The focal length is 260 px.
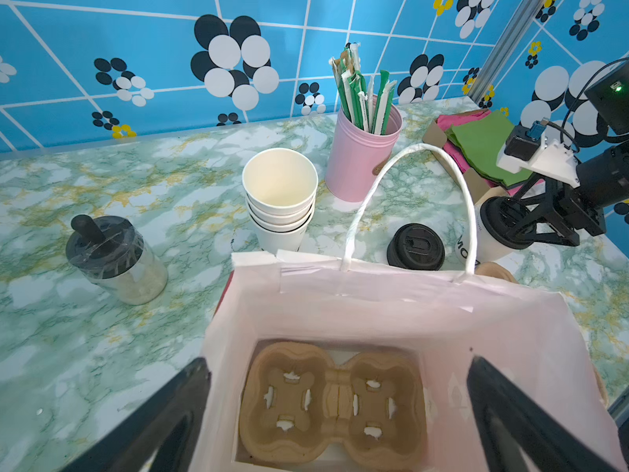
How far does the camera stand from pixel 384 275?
170 millimetres

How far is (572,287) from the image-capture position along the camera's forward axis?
47.7cm

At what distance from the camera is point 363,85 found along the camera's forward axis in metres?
0.36

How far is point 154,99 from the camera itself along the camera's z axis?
509mm

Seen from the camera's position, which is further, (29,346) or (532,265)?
(532,265)

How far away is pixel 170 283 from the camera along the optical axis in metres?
0.40

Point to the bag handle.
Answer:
(471, 229)

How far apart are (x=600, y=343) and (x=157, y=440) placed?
2.159 feet

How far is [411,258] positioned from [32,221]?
570 millimetres

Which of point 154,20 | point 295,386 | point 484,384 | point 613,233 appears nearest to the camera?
point 484,384

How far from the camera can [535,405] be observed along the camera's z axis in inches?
2.71

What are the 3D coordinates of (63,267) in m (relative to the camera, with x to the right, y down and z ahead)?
(-0.342, 0.039, 0.400)

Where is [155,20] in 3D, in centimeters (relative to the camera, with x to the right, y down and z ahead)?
(-24.8, -31.7, 41.8)

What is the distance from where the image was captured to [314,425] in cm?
32.0

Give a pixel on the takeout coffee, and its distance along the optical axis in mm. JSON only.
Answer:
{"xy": [490, 250], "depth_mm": 405}

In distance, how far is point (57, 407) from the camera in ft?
1.08

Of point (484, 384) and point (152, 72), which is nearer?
point (484, 384)

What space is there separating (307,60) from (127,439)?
0.62 metres

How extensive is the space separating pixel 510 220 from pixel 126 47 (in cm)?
65.6
